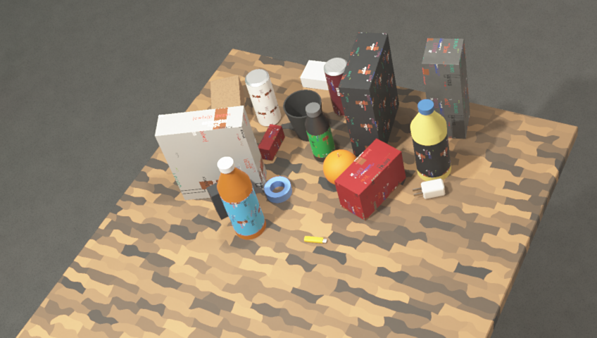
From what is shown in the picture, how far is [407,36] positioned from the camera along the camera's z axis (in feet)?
10.246

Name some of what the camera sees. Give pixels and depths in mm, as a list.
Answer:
- box [448, 83]: 1787 mm

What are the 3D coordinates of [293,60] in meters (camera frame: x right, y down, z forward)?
(-0.018, -0.377, 3.161)

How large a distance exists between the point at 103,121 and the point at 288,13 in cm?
77.7

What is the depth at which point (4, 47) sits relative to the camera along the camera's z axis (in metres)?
3.533

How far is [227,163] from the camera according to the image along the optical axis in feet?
5.617

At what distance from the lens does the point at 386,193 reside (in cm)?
183.4

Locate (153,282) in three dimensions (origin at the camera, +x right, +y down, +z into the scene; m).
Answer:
(-0.289, 0.226, 1.822)

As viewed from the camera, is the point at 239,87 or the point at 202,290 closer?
the point at 202,290

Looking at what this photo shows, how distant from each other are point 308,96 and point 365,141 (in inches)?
6.96

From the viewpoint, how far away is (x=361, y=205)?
178.0 cm

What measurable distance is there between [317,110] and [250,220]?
260mm

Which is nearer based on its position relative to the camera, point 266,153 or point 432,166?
point 432,166

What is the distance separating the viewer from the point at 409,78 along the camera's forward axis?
9.818 feet

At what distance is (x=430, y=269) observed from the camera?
5.623ft

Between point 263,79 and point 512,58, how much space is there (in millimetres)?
1287

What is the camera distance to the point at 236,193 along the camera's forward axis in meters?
1.736

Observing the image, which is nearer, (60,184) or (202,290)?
(202,290)
